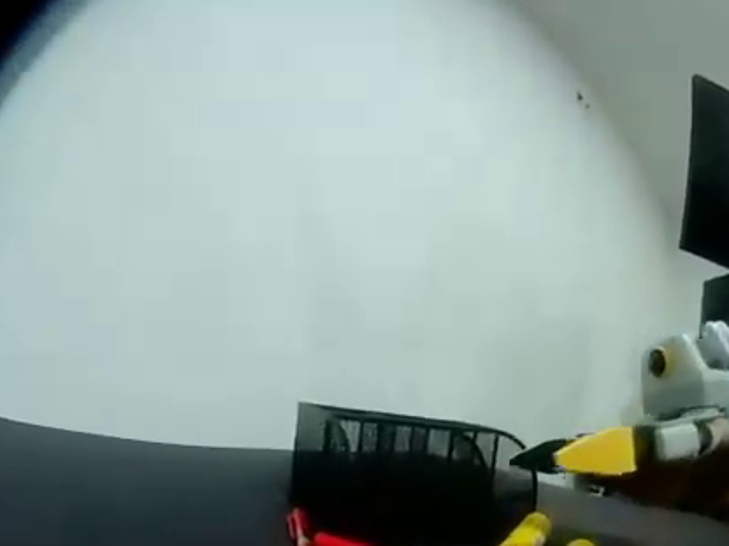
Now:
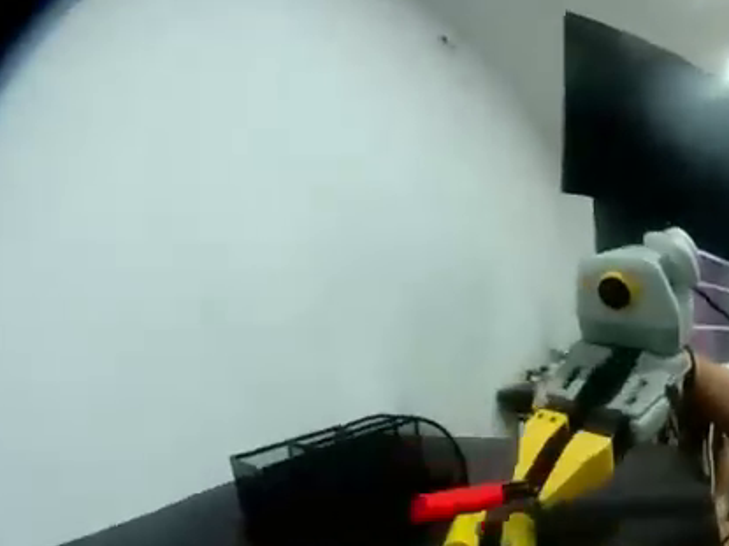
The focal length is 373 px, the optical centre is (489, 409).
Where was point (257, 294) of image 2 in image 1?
[368, 284]
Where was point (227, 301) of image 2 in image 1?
[338, 280]
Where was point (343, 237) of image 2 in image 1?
[462, 258]
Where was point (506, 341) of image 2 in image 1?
[596, 405]
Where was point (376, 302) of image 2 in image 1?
[481, 329]
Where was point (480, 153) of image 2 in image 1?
[603, 214]
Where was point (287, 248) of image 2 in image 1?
[406, 251]
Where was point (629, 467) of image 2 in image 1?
[701, 535]
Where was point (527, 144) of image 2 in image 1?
[648, 217]
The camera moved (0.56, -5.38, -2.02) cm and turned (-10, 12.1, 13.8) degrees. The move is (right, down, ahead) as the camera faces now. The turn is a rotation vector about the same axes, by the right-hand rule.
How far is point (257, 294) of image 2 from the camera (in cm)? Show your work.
Same point in image 1: (368, 284)
Lens distortion: too large to triangulate
Depth by eye ≈ 56.3 cm
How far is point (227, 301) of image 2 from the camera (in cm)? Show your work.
Same point in image 1: (338, 280)
Lens distortion: too large to triangulate
Depth by eye ≈ 50.7 cm
